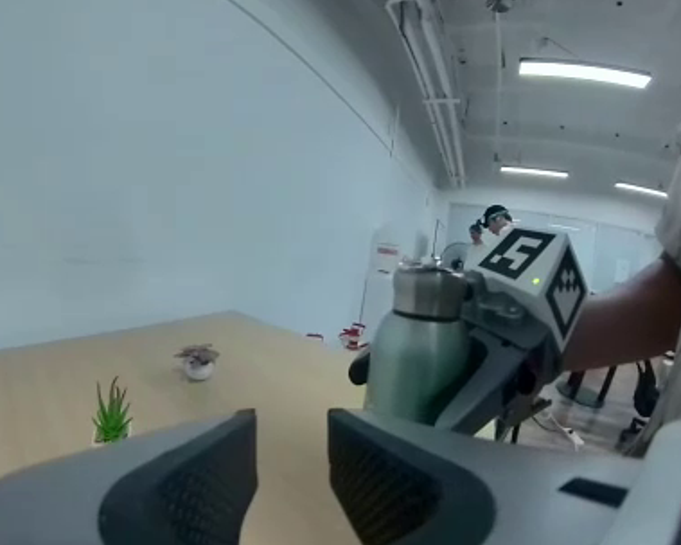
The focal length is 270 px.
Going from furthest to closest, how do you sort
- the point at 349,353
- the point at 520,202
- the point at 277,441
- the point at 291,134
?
1. the point at 520,202
2. the point at 291,134
3. the point at 349,353
4. the point at 277,441

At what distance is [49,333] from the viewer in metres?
0.489

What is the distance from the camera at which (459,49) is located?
281.5 centimetres

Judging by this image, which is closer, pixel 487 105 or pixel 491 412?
pixel 491 412

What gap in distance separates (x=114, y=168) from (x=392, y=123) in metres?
2.749

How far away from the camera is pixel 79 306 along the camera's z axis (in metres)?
0.575

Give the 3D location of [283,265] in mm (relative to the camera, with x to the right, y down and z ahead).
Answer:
(-314, -40, 1464)

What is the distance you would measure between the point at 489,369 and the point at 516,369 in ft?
0.062

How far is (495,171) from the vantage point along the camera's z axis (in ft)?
16.569

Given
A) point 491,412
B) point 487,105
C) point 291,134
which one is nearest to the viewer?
point 491,412

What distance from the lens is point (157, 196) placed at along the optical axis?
30.12 inches

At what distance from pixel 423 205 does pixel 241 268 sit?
12.559 ft

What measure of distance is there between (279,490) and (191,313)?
0.839 metres

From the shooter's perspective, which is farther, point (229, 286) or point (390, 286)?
point (390, 286)

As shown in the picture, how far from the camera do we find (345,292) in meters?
2.286

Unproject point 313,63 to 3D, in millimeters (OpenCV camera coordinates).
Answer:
(-117, -1251, 1390)

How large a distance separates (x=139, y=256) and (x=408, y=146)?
3382mm

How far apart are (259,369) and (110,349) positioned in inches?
16.57

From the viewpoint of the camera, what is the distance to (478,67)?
121.27 inches

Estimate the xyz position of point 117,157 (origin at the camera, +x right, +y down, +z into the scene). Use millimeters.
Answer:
(-663, -362, 617)

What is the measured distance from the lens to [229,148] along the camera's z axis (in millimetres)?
1000

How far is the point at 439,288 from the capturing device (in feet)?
0.594

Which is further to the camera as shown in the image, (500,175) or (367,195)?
(500,175)
